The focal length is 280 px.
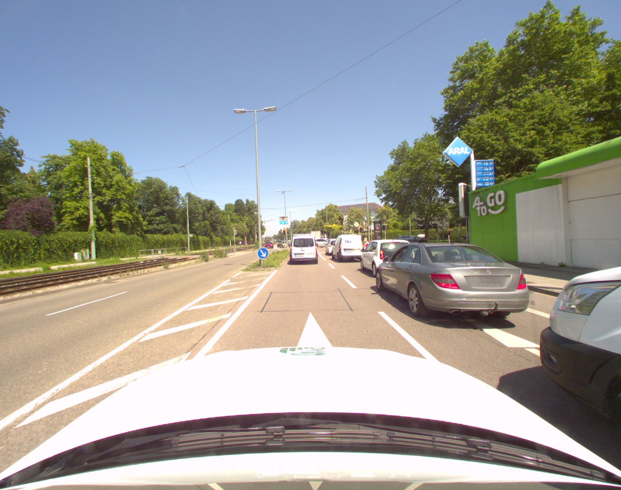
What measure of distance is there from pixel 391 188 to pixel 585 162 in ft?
138

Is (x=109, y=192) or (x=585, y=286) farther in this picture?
(x=109, y=192)

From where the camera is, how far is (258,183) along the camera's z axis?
15.4 metres

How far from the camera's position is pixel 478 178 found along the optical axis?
20174 millimetres

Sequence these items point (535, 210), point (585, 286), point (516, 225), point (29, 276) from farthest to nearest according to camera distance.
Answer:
point (29, 276), point (516, 225), point (535, 210), point (585, 286)

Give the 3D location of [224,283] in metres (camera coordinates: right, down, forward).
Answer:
(-3.19, 1.40, 10.41)

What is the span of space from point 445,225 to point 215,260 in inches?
2373

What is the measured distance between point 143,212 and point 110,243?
28.4 meters

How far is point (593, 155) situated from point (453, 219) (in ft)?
70.8

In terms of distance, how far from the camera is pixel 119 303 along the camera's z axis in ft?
24.5

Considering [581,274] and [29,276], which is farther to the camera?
[29,276]

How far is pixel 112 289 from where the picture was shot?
393 inches

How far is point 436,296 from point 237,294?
5.36m

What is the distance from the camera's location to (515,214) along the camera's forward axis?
13.4 metres

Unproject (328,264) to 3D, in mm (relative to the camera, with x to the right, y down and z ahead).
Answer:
(1001, 1156, 16764)

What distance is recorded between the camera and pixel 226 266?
1800 cm

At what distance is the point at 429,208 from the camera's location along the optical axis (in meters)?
51.2

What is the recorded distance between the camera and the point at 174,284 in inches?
431

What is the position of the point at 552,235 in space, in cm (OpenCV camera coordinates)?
(938, -38, 1146)

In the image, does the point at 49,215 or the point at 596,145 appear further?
the point at 49,215

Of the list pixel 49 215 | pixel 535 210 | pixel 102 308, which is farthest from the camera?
pixel 49 215

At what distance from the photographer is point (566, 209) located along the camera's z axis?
1094cm

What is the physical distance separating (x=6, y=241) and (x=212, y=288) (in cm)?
2150
